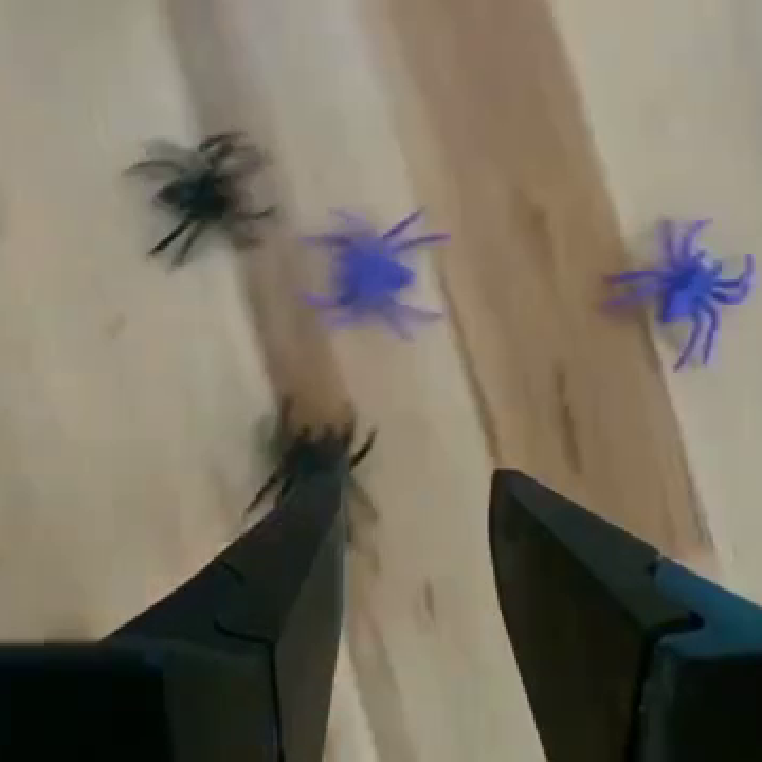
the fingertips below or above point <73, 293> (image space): below
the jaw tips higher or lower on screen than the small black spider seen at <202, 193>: lower
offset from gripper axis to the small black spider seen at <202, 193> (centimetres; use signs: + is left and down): (+5, -4)
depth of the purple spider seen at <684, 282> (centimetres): 16
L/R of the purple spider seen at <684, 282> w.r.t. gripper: right
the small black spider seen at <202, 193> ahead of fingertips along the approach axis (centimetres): 7
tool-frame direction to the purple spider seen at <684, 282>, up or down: up
